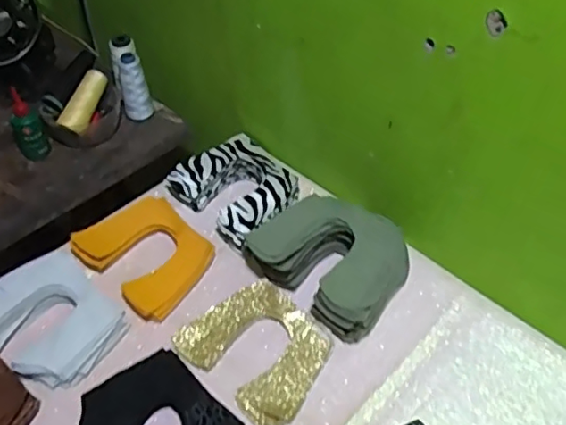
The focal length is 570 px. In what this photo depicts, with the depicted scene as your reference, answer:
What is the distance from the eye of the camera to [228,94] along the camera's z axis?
0.893 m

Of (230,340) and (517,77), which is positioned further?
(230,340)

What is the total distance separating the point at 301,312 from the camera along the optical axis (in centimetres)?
69.1

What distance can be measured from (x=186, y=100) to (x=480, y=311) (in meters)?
0.593

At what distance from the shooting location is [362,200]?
0.778m

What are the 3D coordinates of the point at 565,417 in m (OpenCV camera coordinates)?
(0.297, 0.215, 0.611)

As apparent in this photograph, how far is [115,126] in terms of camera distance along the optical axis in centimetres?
93.7

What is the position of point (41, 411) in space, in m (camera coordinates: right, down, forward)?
(-0.262, 0.215, 0.626)

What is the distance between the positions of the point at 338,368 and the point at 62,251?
0.374m

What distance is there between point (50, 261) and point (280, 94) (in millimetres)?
374

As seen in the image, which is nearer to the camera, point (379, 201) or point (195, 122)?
point (379, 201)

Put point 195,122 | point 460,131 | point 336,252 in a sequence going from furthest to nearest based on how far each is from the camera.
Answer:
point 195,122 > point 336,252 > point 460,131

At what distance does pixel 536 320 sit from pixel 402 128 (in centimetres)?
27.0

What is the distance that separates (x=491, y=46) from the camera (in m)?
0.528

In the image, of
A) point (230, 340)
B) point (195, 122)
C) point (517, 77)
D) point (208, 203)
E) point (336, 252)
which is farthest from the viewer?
point (195, 122)

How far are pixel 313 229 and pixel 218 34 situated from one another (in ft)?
1.178

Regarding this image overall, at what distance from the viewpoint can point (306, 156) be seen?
0.828 metres

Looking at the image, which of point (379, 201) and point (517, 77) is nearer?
point (517, 77)

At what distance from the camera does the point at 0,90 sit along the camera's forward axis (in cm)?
94.6

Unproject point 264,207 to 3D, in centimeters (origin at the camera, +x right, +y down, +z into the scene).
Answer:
(-2.5, -0.7, 76.6)

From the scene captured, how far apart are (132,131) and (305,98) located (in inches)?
13.48

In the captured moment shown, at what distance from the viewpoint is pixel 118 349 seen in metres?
0.674

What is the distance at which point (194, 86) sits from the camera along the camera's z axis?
966 mm
